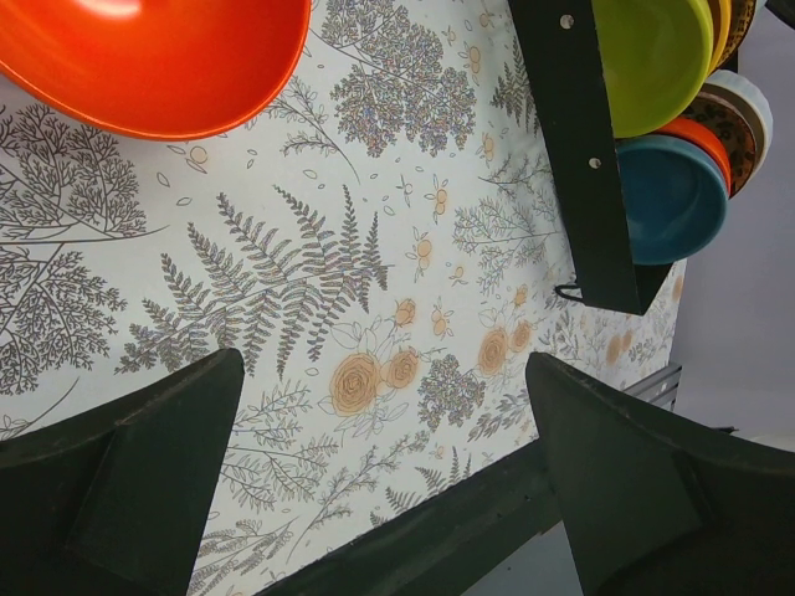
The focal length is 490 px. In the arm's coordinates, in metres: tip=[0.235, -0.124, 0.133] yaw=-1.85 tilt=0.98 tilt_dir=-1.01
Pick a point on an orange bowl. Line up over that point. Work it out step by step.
Orange bowl: at (147, 68)
Spot straight below the gripper: (213, 304)
Offset right in the picture: about -0.033 m
Offset up in the picture: about 0.093 m
Picture right, in the arm's axes = (cos(yaw), sin(yaw)) = (cos(-1.85), sin(-1.85)) = (-0.276, -0.961)
Picture up, in the arm's axes = (-sin(yaw), cos(yaw)) = (0.961, -0.276)
Move = offset right * picture right + offset up * picture up = -0.033 * (-0.276, -0.961) + 0.093 * (0.961, -0.276) = (0.098, 0.006) m
New position = tip + move = (0.235, -0.124) + (0.098, 0.006) = (0.333, -0.118) m
Distance to move = sqrt(0.098^2 + 0.006^2) = 0.098 m
Lined up before the move (within 0.02 m)? 0.098 >= 0.02, so no
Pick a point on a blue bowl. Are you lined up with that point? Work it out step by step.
Blue bowl: at (675, 185)
Spot straight below the gripper: (213, 304)
Offset right in the picture: about 0.340 m
Offset up in the picture: about 0.062 m
Picture right, in the arm's axes = (cos(yaw), sin(yaw)) = (cos(-1.85), sin(-1.85)) = (-0.276, -0.961)
Picture up, in the arm's axes = (-sin(yaw), cos(yaw)) = (0.961, -0.276)
Move = offset right * picture right + offset up * picture up = 0.340 * (-0.276, -0.961) + 0.062 * (0.961, -0.276) = (-0.034, -0.344) m
New position = tip + move = (0.235, -0.124) + (-0.034, -0.344) = (0.201, -0.468) m
Distance to move = sqrt((-0.034)^2 + (-0.344)^2) = 0.346 m
Lined up (within 0.02 m)? 0.346 >= 0.02, so no
